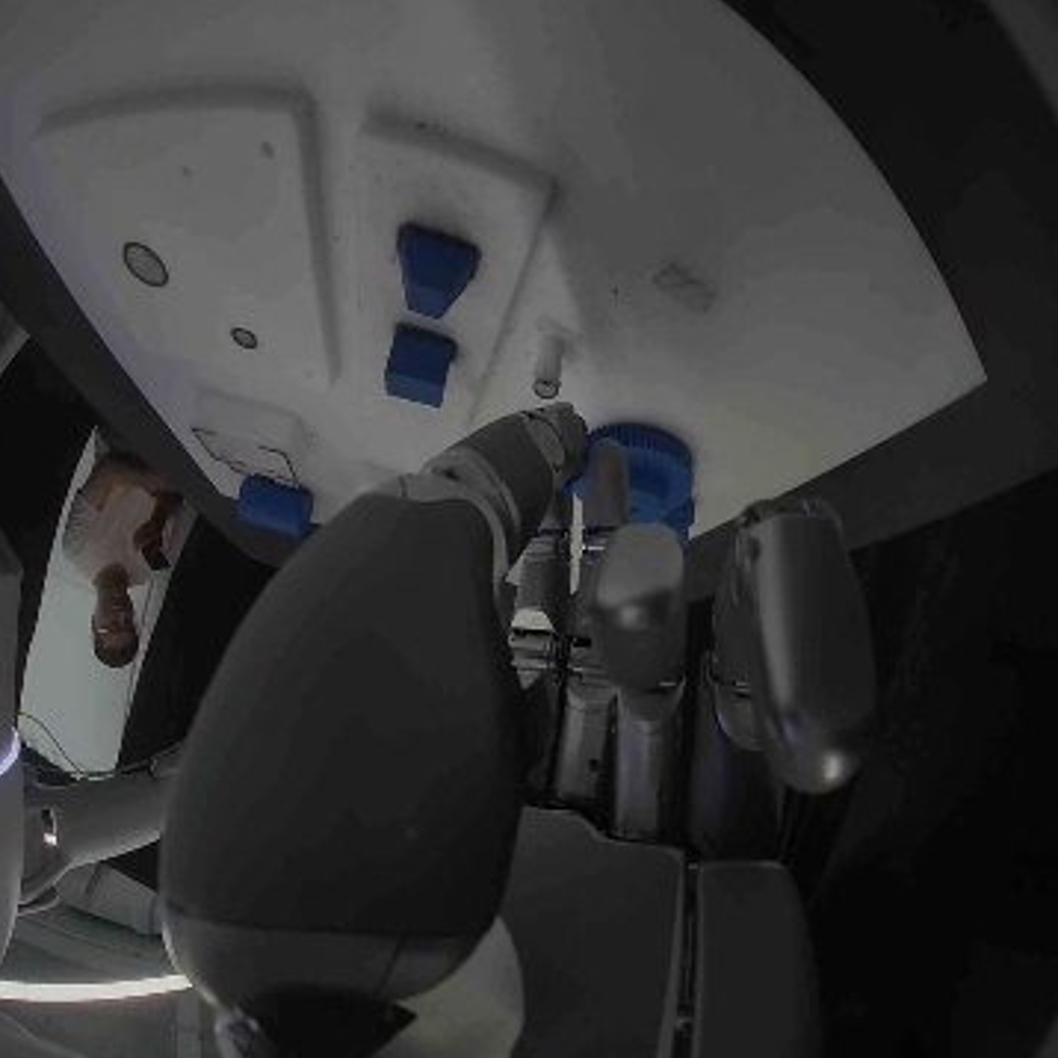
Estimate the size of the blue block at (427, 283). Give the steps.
Physical size ≈ 2.1 cm
Edge pixels: (418, 314), (442, 235)
Apparent size = √((442 - 418)² + (314 - 235)²) = 83 px
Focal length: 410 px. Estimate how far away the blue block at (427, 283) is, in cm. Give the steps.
Depth = focal length × physical size / apparent size = 410 × 2.1 / 83 = 10.4 cm
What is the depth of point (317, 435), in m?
0.246
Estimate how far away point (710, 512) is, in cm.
21.8
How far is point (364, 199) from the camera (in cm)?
9.6
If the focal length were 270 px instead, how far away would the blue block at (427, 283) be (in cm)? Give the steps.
Depth = focal length × physical size / apparent size = 270 × 2.1 / 83 = 6.8 cm
